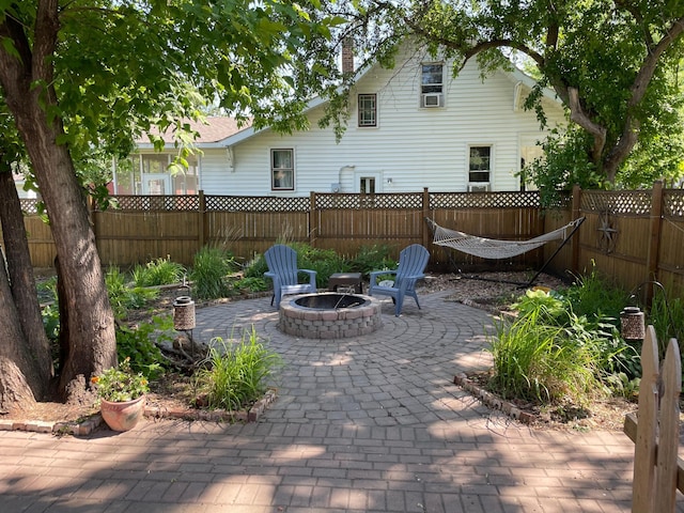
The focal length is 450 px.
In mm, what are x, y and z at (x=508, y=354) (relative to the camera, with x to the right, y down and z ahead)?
(1274, 750, 3477)

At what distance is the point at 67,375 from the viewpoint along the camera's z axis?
3.38m

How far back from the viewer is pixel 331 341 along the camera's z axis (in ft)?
16.6

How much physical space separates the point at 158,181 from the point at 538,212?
1134 cm

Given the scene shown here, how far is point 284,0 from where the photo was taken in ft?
9.41

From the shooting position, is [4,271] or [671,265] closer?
[4,271]

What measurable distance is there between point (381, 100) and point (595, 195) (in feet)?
23.9

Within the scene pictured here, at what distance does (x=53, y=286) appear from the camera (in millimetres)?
7359

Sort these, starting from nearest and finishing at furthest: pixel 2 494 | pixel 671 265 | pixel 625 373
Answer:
pixel 2 494 → pixel 625 373 → pixel 671 265

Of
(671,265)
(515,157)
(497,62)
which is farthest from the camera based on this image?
(515,157)

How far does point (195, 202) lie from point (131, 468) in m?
8.22

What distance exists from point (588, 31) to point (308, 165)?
7613 millimetres

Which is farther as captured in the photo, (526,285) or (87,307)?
(526,285)

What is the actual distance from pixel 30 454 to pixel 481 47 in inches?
342

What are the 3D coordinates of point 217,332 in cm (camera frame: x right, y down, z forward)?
(-147, 90, 534)

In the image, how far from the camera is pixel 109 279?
6.94m

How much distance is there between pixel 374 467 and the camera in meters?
2.60

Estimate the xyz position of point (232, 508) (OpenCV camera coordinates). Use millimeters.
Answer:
(-543, 1247, 2246)

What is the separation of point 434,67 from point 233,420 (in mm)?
11658

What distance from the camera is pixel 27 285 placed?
3467 millimetres

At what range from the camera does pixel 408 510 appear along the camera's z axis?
2.22 metres

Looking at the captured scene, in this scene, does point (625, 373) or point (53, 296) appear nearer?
point (625, 373)

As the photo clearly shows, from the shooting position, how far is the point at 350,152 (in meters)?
12.8
